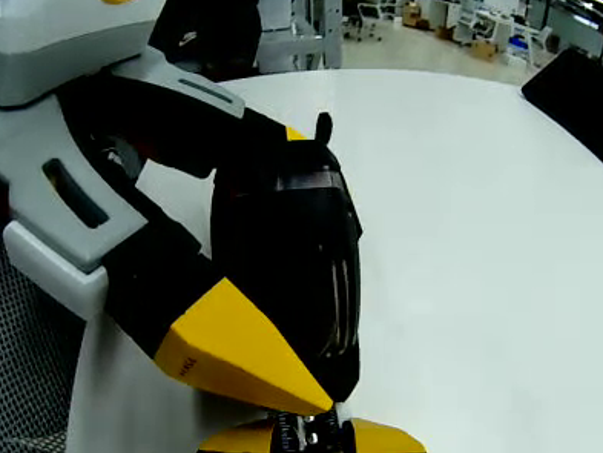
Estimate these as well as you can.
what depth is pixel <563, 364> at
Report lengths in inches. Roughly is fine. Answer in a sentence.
The estimated depth of pixel <563, 364> from the camera is 5 in.
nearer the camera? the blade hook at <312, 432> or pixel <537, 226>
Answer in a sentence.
The nearer to the camera, of the blade hook at <312, 432> and pixel <537, 226>, is the blade hook at <312, 432>.
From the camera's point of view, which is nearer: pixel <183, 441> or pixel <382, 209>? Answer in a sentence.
Comparing pixel <183, 441> and pixel <382, 209>, the smaller distance from the camera belongs to pixel <183, 441>.
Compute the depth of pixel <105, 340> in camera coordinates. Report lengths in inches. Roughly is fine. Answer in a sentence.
Pixel <105, 340> lies at roughly 6 in from the camera.
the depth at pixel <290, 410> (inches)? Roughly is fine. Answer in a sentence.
Seen from the camera, pixel <290, 410> lies at a depth of 3 in.
